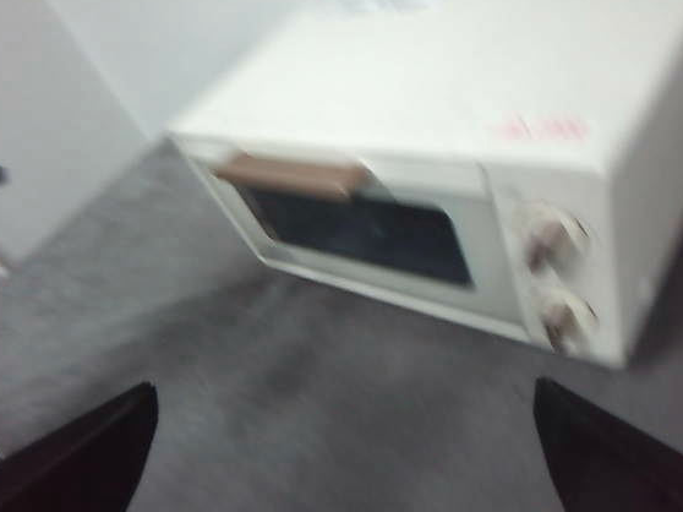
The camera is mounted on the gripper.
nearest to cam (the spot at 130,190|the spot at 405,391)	spot at 405,391
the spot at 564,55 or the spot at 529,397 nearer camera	spot at 564,55
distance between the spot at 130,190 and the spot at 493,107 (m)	0.707
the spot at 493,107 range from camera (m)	0.307
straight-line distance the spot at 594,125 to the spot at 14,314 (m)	0.757
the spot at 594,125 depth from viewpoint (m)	0.266
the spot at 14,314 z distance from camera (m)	0.751
